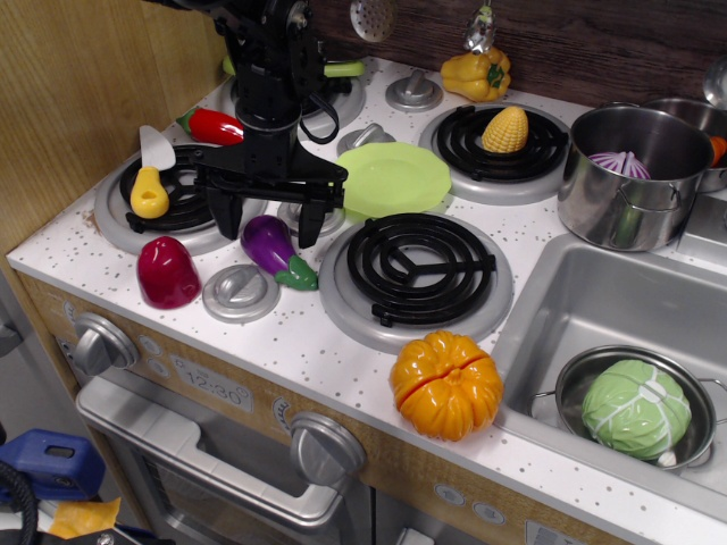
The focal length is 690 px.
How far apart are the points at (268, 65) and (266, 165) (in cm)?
6.9
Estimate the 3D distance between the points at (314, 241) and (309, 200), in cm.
4.0
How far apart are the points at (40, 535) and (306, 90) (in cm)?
26.6
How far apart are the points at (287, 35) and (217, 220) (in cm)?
15.9
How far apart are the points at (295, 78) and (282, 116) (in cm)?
2.9
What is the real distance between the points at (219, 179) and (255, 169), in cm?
3.2
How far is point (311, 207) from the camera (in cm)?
46.1
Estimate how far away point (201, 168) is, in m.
0.458
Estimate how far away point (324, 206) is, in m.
0.463
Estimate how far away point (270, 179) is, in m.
0.446
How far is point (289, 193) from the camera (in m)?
0.466
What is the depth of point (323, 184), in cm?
46.3
